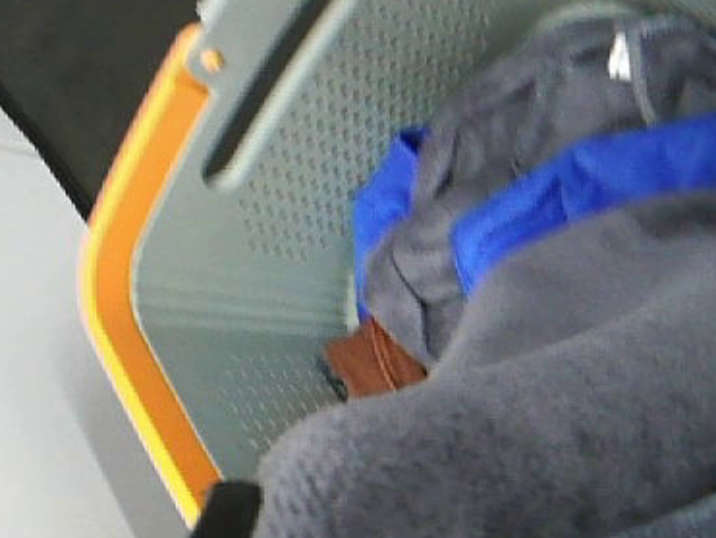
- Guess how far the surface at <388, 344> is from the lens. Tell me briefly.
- Roughly 465 mm.
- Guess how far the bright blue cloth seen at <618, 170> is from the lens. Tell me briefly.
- Roughly 392 mm.
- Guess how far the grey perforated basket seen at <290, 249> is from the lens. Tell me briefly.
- Roughly 505 mm.
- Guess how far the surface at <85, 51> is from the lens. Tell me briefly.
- Roughly 744 mm.
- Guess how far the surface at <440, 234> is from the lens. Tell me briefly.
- Roughly 436 mm.
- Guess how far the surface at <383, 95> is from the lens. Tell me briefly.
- Roughly 467 mm.
